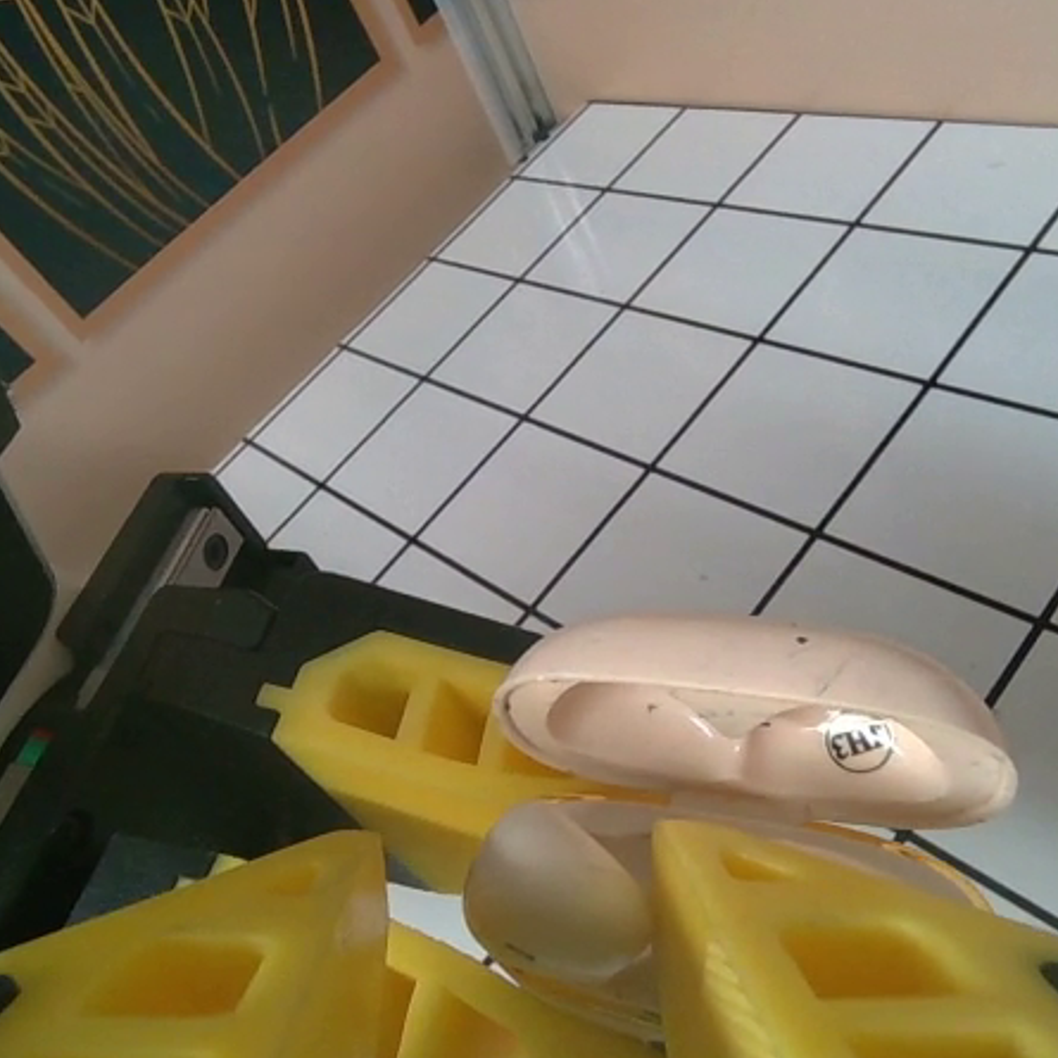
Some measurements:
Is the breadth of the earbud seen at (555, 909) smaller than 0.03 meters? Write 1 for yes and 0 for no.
1

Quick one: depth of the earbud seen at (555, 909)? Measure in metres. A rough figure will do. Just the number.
0.09

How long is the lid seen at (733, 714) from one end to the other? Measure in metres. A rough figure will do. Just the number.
0.05

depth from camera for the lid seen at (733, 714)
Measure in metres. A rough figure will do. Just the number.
0.10

